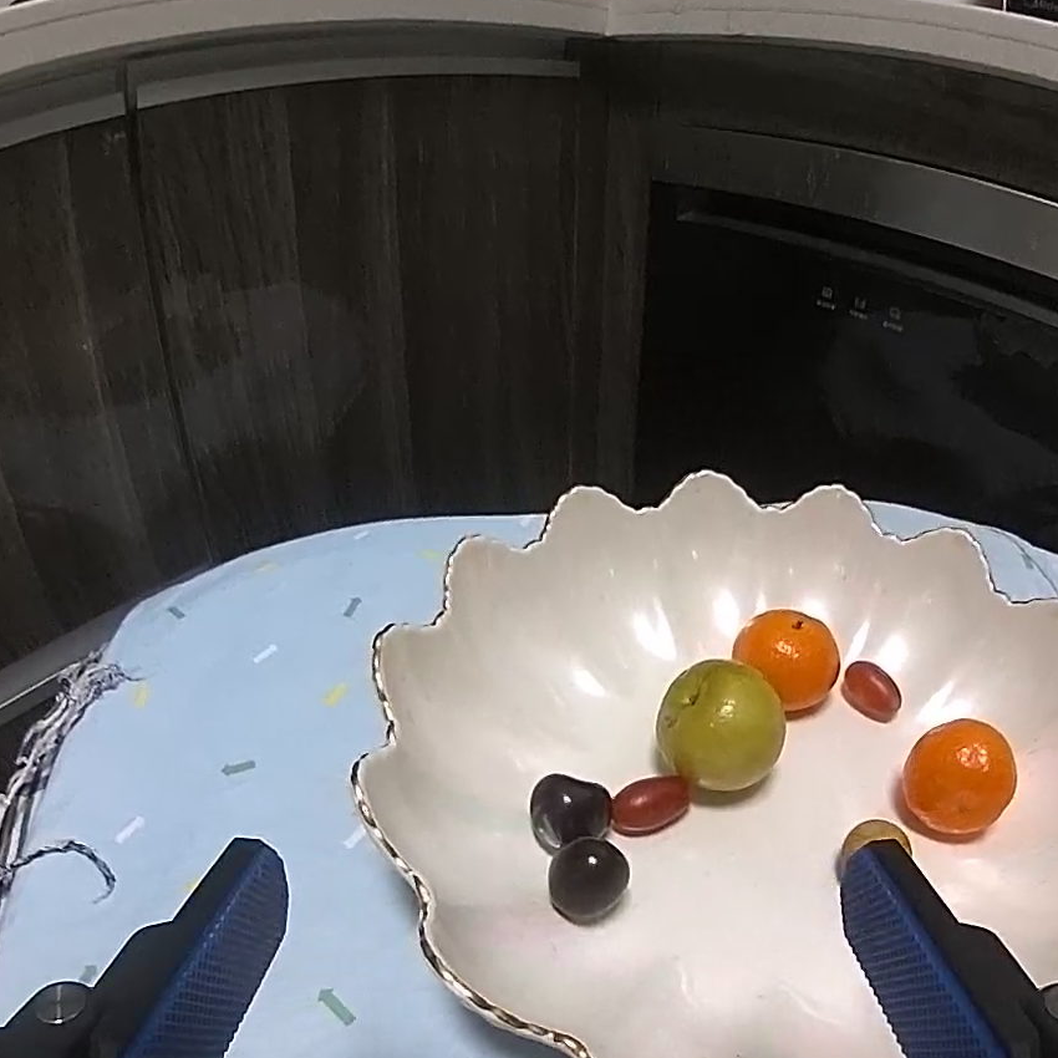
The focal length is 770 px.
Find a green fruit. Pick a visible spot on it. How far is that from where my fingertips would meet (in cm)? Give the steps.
Where the fingertips would meet: at (555, 841), depth ≈ 13.1 cm
Green fruit: at (721, 722), depth ≈ 26.1 cm
Forward = object depth - fingertip depth = 26.1 - 13.1 = 13.0 cm
Right of the fingertips ≈ 5.7 cm
Down from the fingertips ≈ -0.7 cm
Straight-line distance = √(forward² + right² + down²) = √(13.0² + 5.7² + (-0.7)²) = 14.2 cm
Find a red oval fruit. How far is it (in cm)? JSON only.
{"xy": [645, 805], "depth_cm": 26.5}
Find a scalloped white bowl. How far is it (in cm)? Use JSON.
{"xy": [713, 1002], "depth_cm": 21.8}
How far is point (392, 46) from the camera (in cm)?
38.0
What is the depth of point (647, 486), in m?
0.73
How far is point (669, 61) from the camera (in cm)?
47.0
